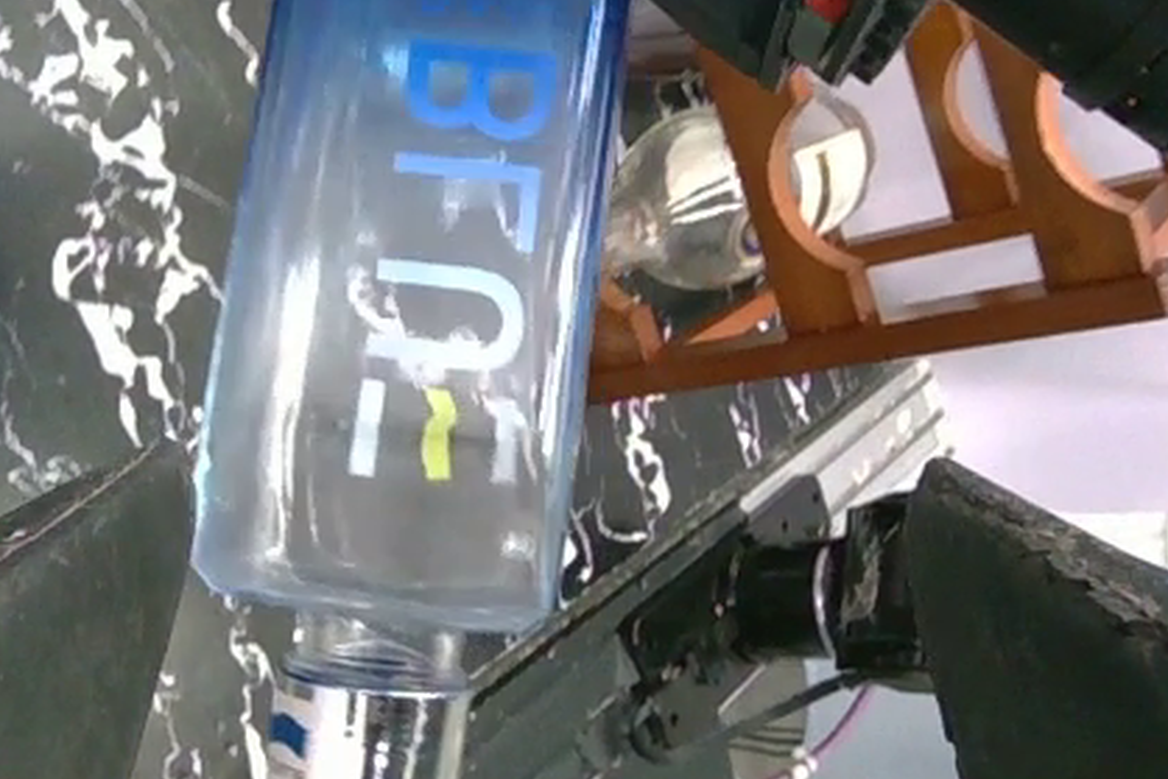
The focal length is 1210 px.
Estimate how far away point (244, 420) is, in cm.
18.7
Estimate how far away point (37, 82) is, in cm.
40.0
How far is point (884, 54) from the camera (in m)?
0.232
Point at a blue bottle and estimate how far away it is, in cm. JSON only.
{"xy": [409, 280], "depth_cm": 19.2}
